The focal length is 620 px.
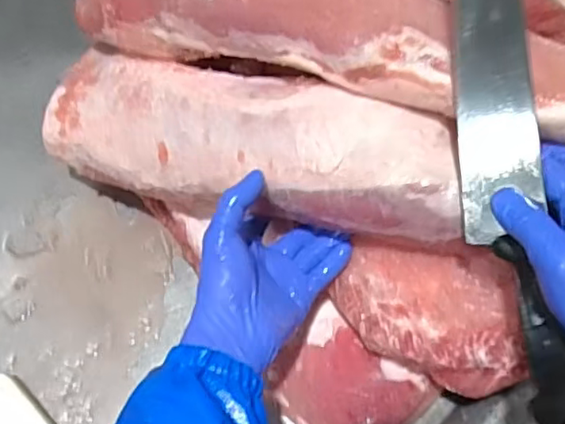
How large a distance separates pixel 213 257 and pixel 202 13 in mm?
200

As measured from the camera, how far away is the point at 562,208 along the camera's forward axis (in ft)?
1.251

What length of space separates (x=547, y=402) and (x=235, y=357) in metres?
0.207

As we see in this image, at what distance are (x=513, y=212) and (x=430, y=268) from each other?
107 mm

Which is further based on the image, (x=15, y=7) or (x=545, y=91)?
(x=15, y=7)

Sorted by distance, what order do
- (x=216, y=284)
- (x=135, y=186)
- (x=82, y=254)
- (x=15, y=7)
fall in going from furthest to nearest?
(x=15, y=7)
(x=82, y=254)
(x=135, y=186)
(x=216, y=284)

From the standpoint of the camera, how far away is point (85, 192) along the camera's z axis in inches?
26.29

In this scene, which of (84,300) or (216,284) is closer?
(216,284)

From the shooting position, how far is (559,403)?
40.8 cm

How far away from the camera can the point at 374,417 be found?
0.487 meters

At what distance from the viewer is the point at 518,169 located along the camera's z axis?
1.288 ft

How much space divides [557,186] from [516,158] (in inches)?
1.17

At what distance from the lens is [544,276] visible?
1.198 feet

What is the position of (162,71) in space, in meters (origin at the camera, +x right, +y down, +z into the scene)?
(-0.106, -0.125, 0.555)

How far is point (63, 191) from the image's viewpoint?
66.9cm

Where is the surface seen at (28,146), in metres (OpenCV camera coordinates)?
(-0.286, -0.074, 0.704)

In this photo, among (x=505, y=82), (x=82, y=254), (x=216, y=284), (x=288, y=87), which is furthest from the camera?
(x=82, y=254)

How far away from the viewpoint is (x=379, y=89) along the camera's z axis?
0.450 meters

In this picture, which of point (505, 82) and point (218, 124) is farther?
point (218, 124)

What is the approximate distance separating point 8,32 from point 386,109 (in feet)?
1.769

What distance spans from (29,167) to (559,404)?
1.860 ft

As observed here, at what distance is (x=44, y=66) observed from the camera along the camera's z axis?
0.756m

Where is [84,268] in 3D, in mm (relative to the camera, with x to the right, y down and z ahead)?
(-199, 56, 626)
